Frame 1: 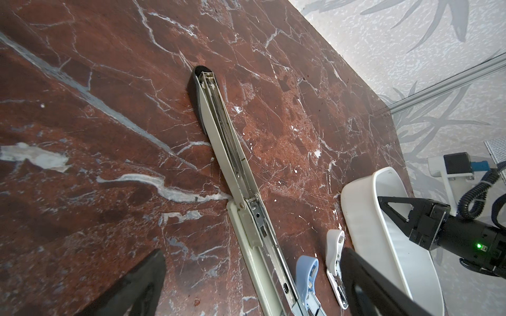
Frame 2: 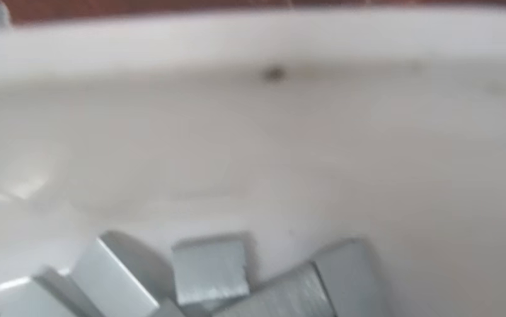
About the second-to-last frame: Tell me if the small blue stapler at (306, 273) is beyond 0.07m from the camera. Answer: Yep.
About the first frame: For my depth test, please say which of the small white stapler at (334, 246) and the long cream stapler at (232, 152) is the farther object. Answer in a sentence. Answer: Of the pair the small white stapler at (334, 246) and the long cream stapler at (232, 152), the one farther out is the small white stapler.
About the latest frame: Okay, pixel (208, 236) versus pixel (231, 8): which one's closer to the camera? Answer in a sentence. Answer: The nearer to the camera, of pixel (208, 236) and pixel (231, 8), is pixel (208, 236).
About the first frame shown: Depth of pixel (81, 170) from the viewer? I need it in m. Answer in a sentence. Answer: The scene depth at pixel (81, 170) is 0.13m.
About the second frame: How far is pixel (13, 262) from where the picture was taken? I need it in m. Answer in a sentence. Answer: Along the camera's viewing axis, pixel (13, 262) is 0.09m out.
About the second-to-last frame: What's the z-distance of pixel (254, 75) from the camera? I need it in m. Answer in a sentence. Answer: The distance from the camera to pixel (254, 75) is 0.28m.
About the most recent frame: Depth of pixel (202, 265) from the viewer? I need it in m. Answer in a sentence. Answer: The image puts pixel (202, 265) at a depth of 0.10m.
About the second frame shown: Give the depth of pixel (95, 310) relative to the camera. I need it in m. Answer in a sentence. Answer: The distance from the camera to pixel (95, 310) is 0.09m.
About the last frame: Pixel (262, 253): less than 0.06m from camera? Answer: Nope.
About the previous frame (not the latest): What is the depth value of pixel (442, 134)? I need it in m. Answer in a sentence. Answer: The camera is separated from pixel (442, 134) by 0.66m.
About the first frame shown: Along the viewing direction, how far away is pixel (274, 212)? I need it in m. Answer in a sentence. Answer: The scene depth at pixel (274, 212) is 0.23m.
